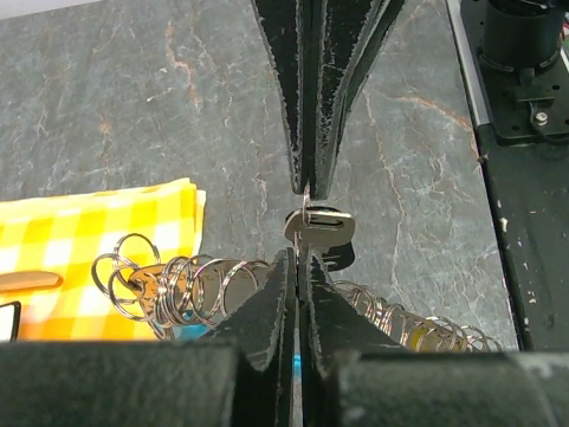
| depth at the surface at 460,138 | 37.7 cm |
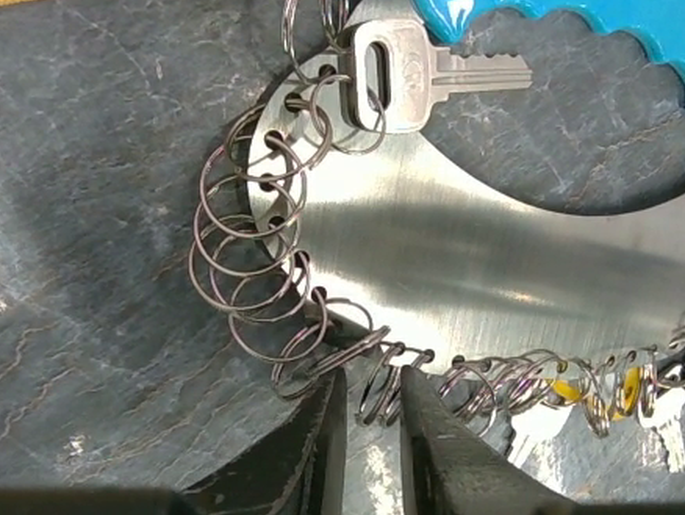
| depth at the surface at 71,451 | 13.7 cm |
